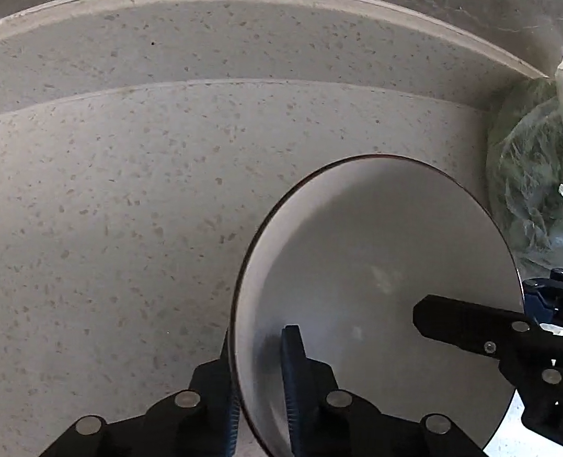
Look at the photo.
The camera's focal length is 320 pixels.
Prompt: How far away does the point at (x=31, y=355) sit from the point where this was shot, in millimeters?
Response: approximately 190 millimeters

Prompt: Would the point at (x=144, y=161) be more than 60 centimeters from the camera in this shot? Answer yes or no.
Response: no

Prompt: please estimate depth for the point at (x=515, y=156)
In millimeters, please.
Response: approximately 269 millimeters

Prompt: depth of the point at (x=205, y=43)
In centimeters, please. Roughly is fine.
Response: approximately 25 centimeters

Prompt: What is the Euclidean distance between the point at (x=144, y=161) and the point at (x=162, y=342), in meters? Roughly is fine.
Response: approximately 0.15 meters

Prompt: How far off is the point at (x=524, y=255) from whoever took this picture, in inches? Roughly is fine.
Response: approximately 11 inches

